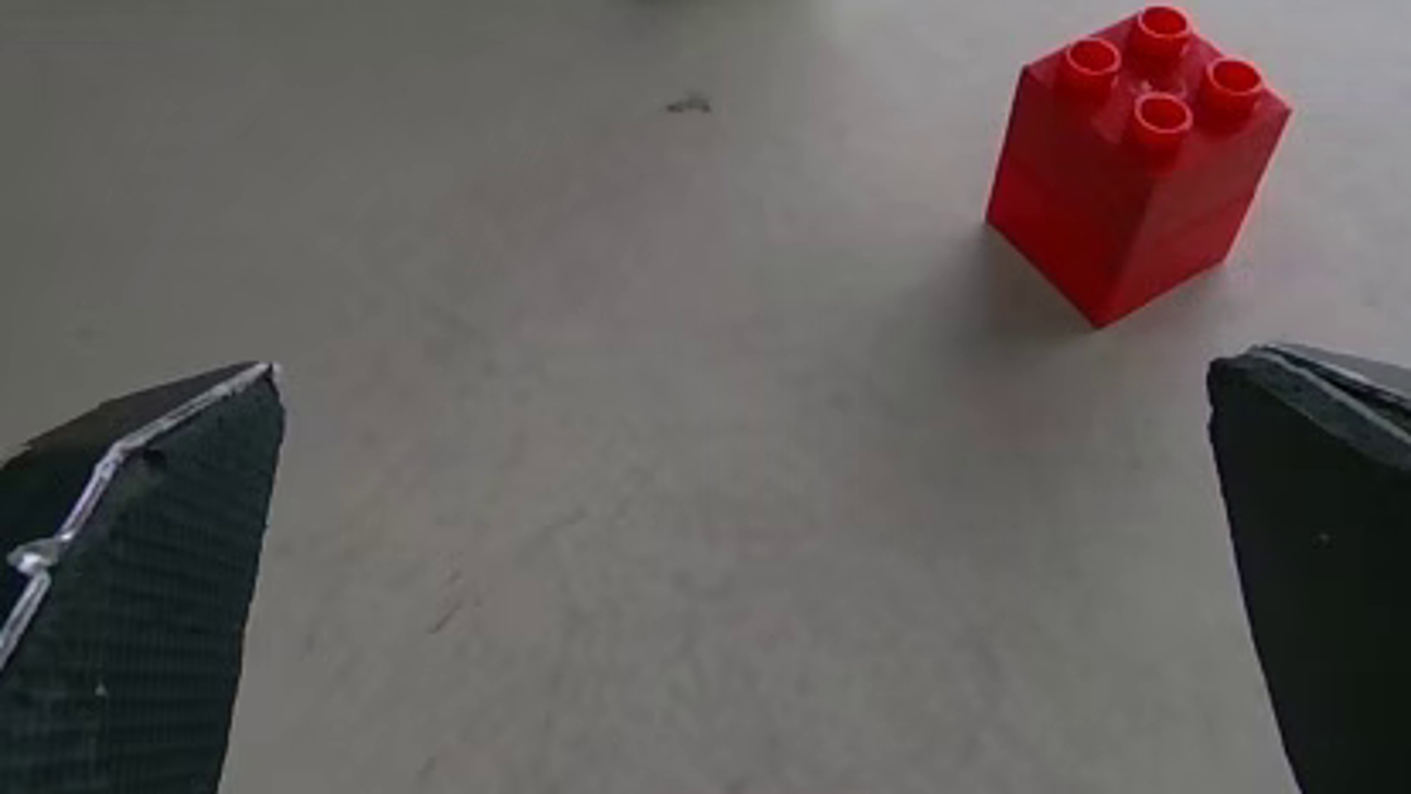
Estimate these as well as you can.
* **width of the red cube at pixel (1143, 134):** 0.05 m.
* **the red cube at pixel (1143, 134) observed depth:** 0.20 m.
